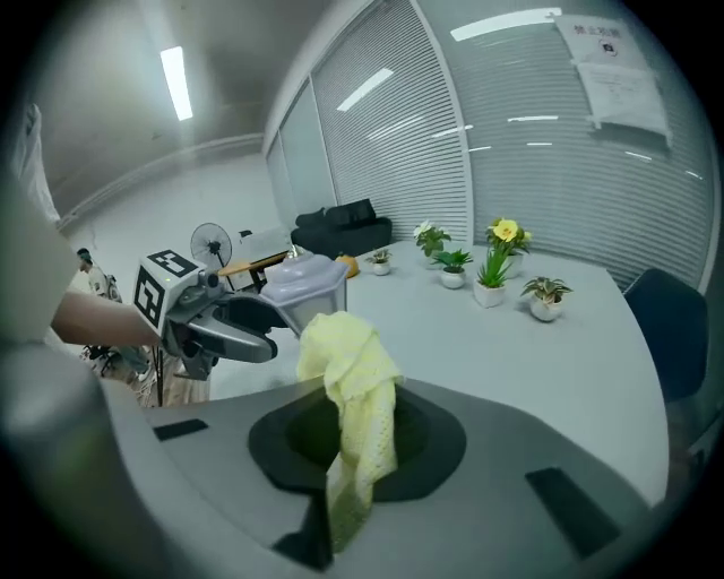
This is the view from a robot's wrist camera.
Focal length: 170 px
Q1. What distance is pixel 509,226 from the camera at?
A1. 32.6 centimeters.

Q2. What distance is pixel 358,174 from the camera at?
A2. 113.6 centimeters.

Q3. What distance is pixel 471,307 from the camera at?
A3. 32.3 centimeters.

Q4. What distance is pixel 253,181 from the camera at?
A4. 275.5 centimeters.

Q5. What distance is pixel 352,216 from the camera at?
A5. 111.9 centimeters.

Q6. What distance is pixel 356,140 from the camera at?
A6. 99.0 centimeters.

